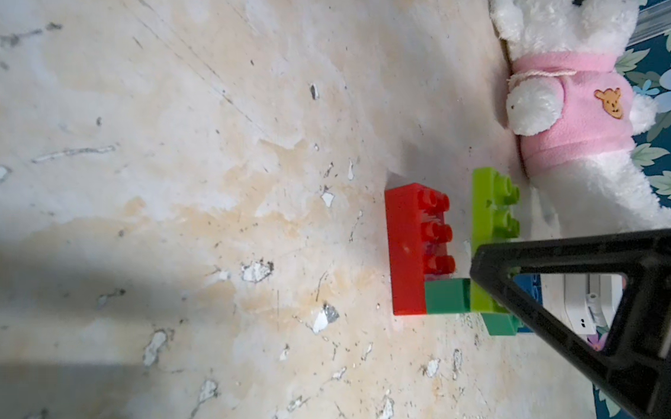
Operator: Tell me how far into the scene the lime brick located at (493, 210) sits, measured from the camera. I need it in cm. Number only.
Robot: 18.4
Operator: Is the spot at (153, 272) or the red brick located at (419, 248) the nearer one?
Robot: spot at (153, 272)
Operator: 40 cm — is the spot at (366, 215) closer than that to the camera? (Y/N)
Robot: Y
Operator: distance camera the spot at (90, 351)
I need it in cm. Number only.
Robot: 9.7
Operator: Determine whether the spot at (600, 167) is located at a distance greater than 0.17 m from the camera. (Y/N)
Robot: Y
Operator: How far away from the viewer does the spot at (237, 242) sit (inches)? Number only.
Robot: 5.5
